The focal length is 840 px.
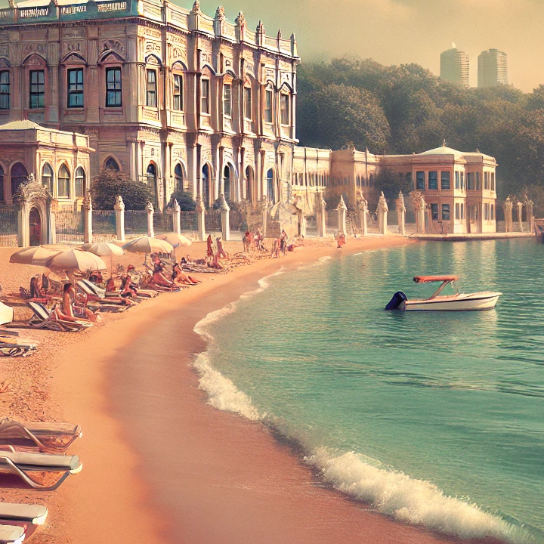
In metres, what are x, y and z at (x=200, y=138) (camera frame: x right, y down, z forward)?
(-5.09, -9.52, 59.75)

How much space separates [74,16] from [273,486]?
48450 millimetres

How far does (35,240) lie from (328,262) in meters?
18.8

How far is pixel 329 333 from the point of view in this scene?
972 inches

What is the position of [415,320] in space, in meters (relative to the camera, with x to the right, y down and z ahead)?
(4.77, 1.62, 28.07)

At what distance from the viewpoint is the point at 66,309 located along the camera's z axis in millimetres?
22227

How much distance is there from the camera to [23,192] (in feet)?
121

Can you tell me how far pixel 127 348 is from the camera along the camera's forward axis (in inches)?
808

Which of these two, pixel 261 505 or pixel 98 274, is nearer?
pixel 261 505

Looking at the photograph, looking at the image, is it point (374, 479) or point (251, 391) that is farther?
point (251, 391)

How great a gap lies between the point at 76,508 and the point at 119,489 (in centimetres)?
95

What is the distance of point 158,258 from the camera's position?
116 feet

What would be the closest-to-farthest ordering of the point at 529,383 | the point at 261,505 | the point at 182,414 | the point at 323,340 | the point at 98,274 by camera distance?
the point at 261,505, the point at 182,414, the point at 529,383, the point at 323,340, the point at 98,274

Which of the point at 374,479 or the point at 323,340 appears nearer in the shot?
the point at 374,479

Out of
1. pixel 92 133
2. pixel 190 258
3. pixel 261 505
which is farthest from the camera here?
pixel 92 133

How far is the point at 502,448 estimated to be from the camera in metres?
13.3

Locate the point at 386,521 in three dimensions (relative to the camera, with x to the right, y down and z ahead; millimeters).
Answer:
(1378, 2999, 10258)

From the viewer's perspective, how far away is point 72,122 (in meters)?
54.1

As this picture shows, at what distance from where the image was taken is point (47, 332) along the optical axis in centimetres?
2136

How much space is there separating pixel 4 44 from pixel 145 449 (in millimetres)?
48300

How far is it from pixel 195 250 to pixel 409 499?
35886 mm

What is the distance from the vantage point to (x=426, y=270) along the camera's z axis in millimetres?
46946

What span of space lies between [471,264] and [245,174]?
70.2 ft
